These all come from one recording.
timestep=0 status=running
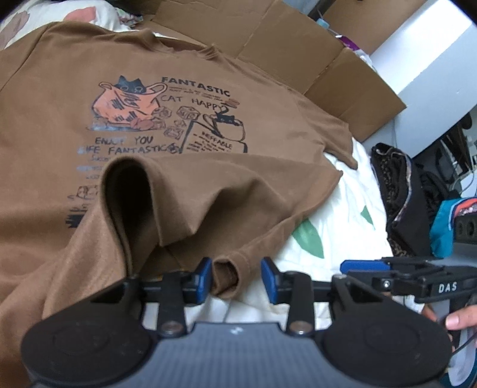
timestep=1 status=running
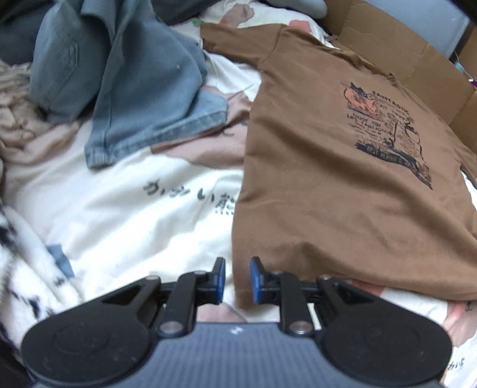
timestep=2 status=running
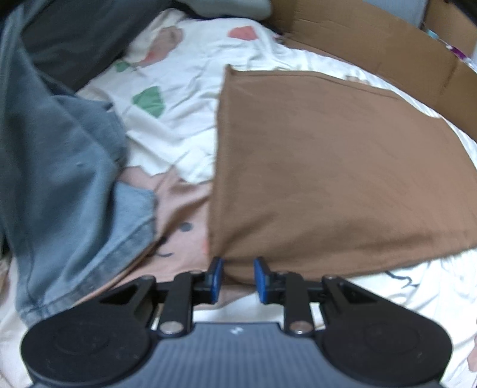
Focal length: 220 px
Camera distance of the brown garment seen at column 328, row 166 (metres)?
0.224 meters
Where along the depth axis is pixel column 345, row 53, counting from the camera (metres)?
0.474 meters
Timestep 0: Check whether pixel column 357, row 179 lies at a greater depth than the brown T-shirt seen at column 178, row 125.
yes
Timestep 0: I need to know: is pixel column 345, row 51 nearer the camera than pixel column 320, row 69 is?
yes
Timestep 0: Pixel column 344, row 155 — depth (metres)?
0.431 meters
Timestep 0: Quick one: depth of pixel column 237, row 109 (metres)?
0.323 meters
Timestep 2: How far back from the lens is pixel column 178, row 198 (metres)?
0.196 meters
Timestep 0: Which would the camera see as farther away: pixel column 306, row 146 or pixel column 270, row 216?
pixel column 306, row 146
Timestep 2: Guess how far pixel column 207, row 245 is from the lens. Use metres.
0.171 meters
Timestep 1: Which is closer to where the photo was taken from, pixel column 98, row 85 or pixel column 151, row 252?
pixel column 151, row 252
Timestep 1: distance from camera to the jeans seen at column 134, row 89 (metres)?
0.223 meters
